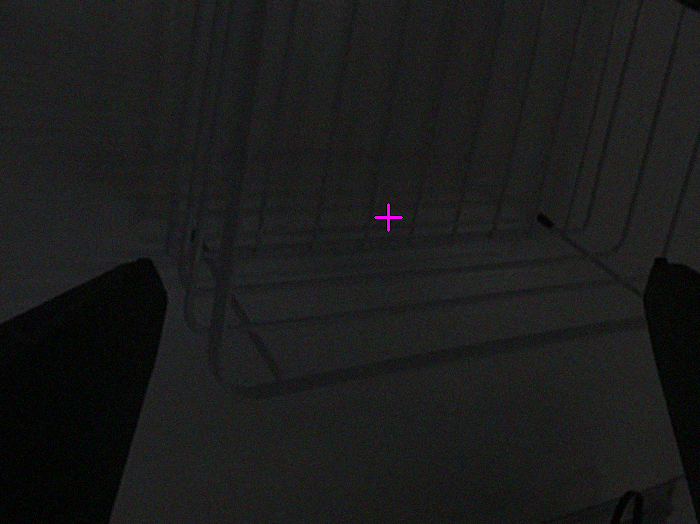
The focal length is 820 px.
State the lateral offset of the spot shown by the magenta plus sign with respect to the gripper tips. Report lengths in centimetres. Left 1.9 centimeters.
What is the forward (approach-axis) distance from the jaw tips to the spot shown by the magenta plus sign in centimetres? About 19.4 centimeters.
